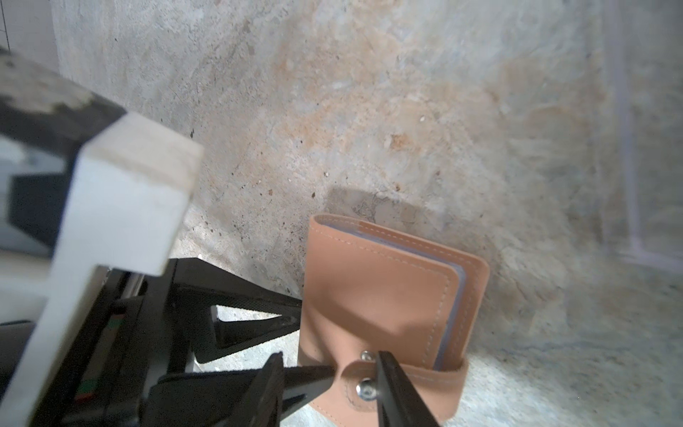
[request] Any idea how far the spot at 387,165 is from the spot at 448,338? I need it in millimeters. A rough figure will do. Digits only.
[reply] 75
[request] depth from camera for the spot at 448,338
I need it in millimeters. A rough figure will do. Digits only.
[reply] 98
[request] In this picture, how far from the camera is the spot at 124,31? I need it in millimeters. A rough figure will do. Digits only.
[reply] 240
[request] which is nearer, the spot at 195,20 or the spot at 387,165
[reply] spot at 387,165
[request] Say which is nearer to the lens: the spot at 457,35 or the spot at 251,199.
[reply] spot at 457,35
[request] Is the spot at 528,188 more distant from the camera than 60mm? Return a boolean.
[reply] true
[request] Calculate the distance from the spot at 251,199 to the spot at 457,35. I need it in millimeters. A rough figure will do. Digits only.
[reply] 141
